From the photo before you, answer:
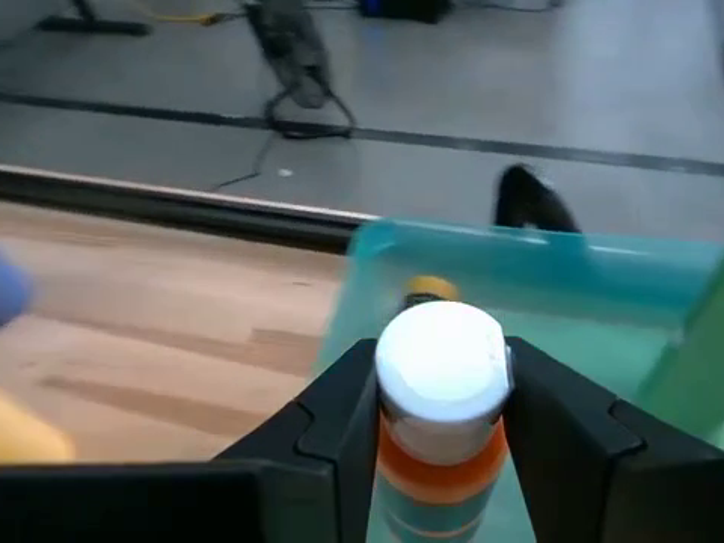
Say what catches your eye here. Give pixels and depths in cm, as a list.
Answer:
- orange bottle [433,430]: 9.1 cm
- green tray [569,272]: 28.7 cm

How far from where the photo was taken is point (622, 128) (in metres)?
1.773

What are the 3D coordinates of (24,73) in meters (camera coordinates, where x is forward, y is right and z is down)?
(2.647, -1.740, -1.027)

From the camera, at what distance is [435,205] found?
162.0cm

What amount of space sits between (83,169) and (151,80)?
67.3 cm

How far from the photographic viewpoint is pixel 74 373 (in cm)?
31.8

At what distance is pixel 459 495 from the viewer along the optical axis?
0.107m

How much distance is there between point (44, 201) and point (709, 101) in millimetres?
2233

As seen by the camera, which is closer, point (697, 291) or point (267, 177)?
point (697, 291)

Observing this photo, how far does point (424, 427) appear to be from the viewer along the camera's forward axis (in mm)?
91

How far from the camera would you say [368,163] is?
71.49 inches

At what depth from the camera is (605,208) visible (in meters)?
1.516

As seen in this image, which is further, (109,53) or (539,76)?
(109,53)

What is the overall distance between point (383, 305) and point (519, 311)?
0.281 ft

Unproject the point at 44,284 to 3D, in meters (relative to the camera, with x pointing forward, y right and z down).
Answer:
(0.373, -0.231, 0.009)

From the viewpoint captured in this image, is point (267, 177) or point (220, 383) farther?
point (267, 177)

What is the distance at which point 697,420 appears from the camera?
20.7cm

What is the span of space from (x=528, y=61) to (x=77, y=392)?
7.617ft
